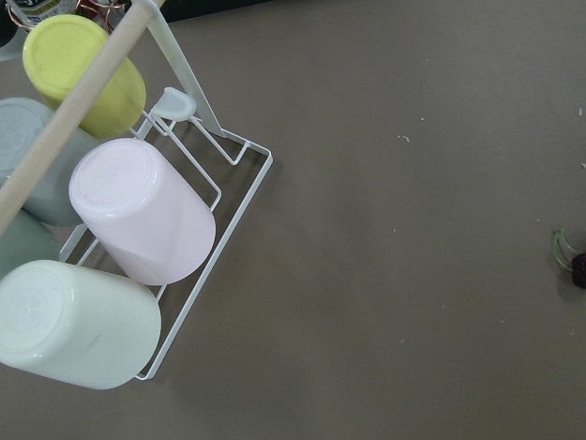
| deeper object, the spot at <319, 71> vs the spot at <112, 38> | spot at <319, 71> |
| the spot at <231, 13> depth (from camera) (mm) | 474 |
| camera range to the spot at <421, 86> (mm) | 431 |
| the spot at <423, 22> z-depth (mm) | 452 |
